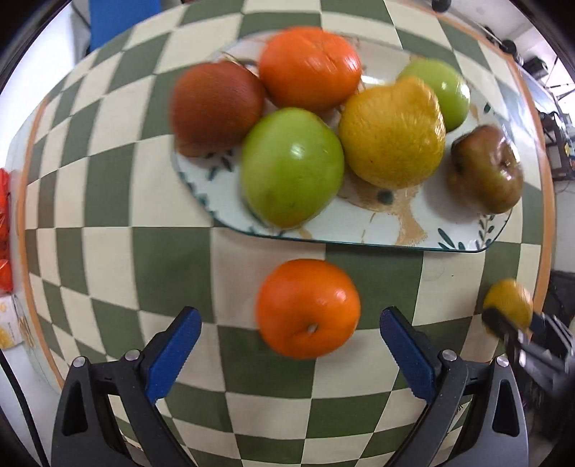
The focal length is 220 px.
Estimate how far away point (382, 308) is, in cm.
15.3
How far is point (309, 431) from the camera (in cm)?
16.8
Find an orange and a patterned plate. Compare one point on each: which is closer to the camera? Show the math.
Orange: pixel (308, 307), depth ~ 10.5 cm
Patterned plate: pixel (422, 216), depth ~ 13.3 cm
Comparison: 10.5 < 13.3
Answer: orange
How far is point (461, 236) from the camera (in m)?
0.12
